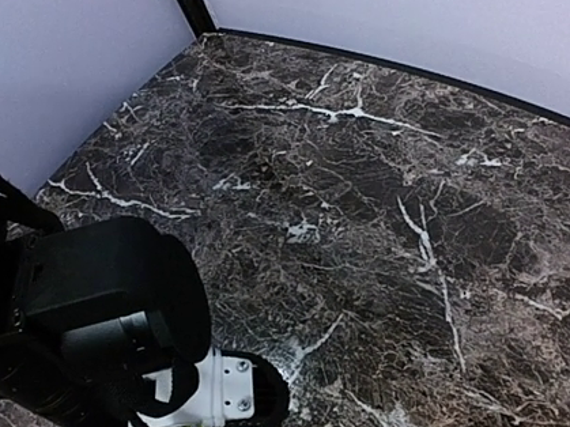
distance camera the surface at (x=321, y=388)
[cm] Looks like 33.2 centimeters.
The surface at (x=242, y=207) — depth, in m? 0.466 meters, roughly.
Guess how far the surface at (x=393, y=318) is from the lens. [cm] The camera is 35.0 centimeters from the surface at (x=393, y=318).
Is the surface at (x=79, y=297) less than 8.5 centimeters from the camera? No
